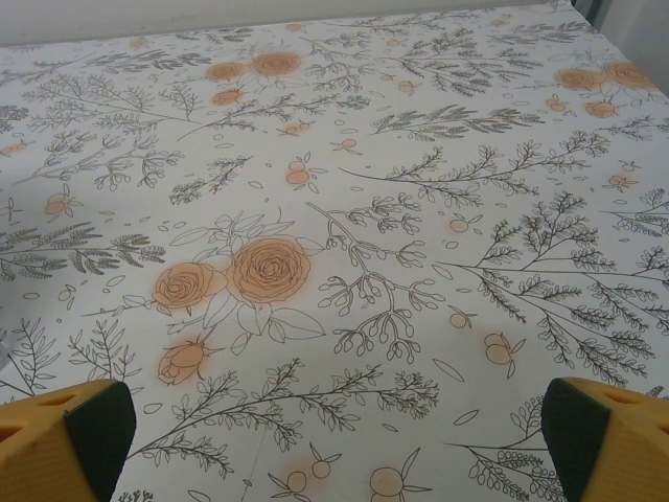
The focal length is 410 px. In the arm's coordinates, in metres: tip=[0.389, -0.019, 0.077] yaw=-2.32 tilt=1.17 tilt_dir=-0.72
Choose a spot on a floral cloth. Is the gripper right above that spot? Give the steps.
Floral cloth: pixel (338, 240)
Going straight down, the gripper lands at: (349, 469)
Offset right in the image ≈ -0.003 m
Offset up in the image ≈ 0.105 m
Image right, in the arm's axes = (cos(yaw), sin(yaw)) = (cos(-2.32), sin(-2.32)) = (-0.681, -0.732)
Image up, in the arm's axes = (-sin(yaw), cos(yaw)) = (0.732, -0.681)
Move = offset right × image right + offset up × image up = -0.003 × (-0.681, -0.732) + 0.105 × (0.732, -0.681) = (0.079, -0.069) m
New position = tip + move = (0.389, -0.019) + (0.079, -0.069) = (0.468, -0.088) m
Distance to move = √(0.079² + (-0.069)²) = 0.105 m
Lined up (within 0.02 m)? 0.105 ≥ 0.02, so no
